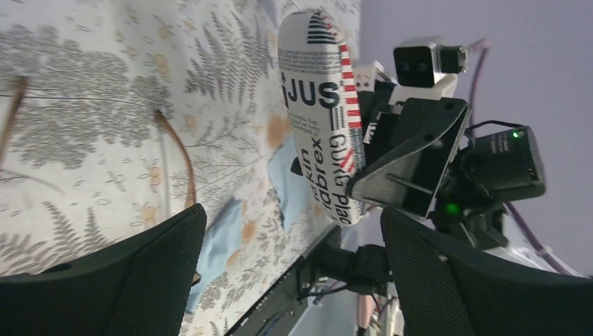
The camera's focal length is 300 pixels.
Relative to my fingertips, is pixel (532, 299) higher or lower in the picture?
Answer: Lower
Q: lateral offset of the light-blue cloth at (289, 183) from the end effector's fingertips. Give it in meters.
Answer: Left: 0.012 meters
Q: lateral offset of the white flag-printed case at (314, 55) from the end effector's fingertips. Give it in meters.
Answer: Right: 0.011 meters
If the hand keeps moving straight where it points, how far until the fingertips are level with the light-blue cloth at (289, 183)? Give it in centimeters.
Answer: Around 20.8 centimeters
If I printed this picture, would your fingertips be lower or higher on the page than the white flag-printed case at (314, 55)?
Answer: Lower
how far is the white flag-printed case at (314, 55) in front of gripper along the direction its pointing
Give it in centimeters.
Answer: Around 8.1 centimeters
